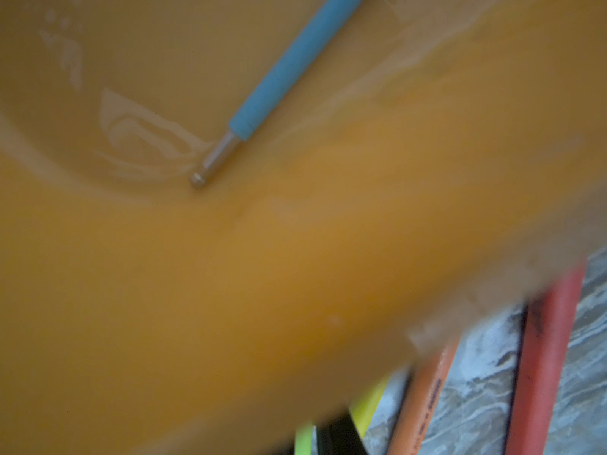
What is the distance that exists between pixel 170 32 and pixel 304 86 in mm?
34

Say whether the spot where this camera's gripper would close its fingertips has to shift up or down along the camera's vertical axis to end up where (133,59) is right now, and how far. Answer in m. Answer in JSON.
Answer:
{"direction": "up", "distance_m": 0.092}

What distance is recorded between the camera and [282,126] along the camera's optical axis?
0.07 metres

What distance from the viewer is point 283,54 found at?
0.220ft

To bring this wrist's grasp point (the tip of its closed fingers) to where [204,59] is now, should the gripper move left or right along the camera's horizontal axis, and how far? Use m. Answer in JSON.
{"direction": "left", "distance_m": 0.026}

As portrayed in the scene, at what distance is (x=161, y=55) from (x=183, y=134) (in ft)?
0.06

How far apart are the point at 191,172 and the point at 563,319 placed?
0.14 metres

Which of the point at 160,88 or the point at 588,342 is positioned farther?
the point at 588,342

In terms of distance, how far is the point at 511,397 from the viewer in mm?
122

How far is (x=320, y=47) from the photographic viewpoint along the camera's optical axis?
6.9 cm

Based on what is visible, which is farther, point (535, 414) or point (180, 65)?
point (535, 414)

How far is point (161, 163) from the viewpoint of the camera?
0.235ft

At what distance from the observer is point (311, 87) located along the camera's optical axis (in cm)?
7.3

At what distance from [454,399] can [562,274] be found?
2.70 inches

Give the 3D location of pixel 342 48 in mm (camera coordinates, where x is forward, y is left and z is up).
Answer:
(71, -11, 46)

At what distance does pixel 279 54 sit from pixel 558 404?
200 millimetres

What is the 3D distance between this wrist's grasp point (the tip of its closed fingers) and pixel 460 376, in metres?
0.07

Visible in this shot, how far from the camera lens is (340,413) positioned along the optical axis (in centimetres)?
6.8

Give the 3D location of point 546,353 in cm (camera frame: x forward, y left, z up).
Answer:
(10.2, -10.0, -4.9)

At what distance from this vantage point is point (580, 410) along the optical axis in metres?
0.13

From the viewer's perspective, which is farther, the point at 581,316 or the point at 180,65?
the point at 581,316

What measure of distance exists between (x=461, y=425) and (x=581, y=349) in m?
0.07

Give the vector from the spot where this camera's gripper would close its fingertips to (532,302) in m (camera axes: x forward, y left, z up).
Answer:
(0.009, -0.093, 0.025)

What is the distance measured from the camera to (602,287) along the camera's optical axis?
11.2cm

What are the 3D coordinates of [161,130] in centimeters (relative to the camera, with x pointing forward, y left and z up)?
(7.0, 3.8, 2.4)
